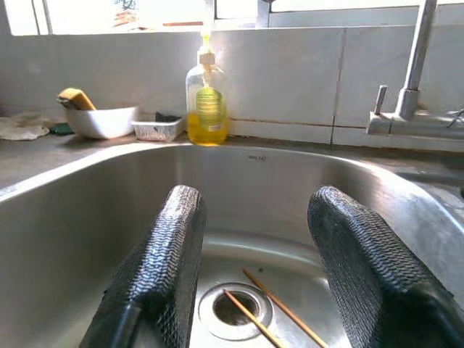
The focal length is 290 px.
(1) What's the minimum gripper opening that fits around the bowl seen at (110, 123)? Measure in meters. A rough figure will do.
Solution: ~0.05m
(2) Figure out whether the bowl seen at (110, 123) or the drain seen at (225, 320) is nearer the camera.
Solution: The drain
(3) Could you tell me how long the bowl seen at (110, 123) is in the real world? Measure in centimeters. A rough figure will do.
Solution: ~11cm
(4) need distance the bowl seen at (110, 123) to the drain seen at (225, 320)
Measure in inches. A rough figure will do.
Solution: ~14in
